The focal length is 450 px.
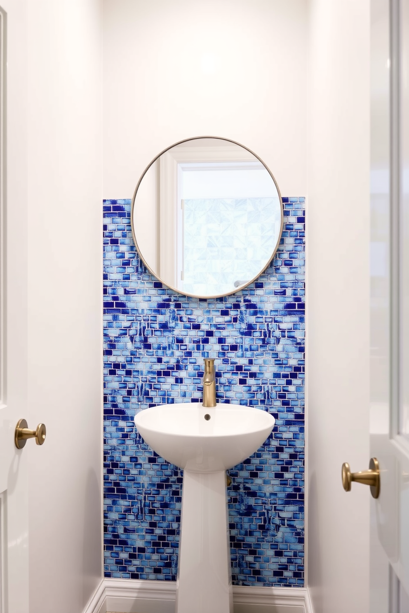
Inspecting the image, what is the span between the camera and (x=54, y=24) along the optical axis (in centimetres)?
140

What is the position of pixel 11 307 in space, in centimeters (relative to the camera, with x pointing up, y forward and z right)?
(0, 91, -39)

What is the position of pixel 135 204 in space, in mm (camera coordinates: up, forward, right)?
(428, 1881, -287)

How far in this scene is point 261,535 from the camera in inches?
72.3

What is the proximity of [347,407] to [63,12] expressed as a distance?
1.51 meters

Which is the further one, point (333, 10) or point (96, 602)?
point (96, 602)

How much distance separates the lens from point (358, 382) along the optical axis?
1021 mm

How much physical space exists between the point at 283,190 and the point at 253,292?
1.44ft

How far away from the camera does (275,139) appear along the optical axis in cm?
186

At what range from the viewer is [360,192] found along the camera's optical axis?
3.30 feet

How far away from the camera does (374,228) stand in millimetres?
689

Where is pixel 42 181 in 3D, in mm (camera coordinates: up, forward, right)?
(362, 1308, -471)

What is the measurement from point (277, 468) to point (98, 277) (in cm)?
107

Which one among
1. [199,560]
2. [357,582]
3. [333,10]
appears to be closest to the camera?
[357,582]

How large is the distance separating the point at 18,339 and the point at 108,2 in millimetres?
1673

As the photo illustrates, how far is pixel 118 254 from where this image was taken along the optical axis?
1903 mm

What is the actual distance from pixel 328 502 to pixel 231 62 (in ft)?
5.59

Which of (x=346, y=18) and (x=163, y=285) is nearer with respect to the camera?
(x=346, y=18)

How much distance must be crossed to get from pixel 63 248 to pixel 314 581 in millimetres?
1459

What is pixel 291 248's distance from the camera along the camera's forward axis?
1.85 metres

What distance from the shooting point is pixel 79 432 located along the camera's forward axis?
1.63m

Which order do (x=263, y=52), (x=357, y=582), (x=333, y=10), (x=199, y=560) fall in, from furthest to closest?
(x=263, y=52) > (x=199, y=560) > (x=333, y=10) > (x=357, y=582)

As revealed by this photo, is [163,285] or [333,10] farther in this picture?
[163,285]
